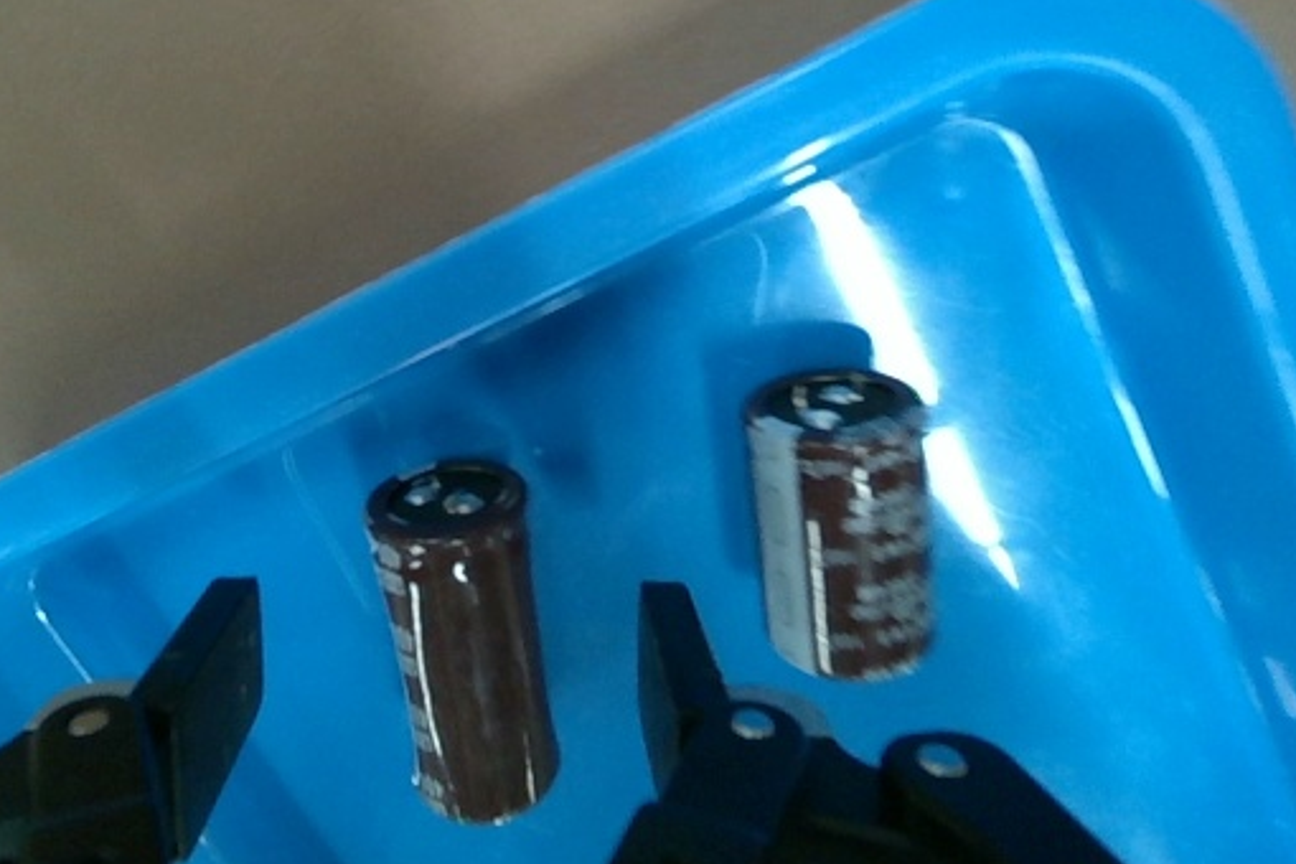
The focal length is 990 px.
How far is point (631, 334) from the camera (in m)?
0.18
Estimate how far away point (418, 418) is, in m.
0.19
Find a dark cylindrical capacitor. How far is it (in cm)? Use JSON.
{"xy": [445, 529], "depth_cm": 16.3}
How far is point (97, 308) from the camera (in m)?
0.19
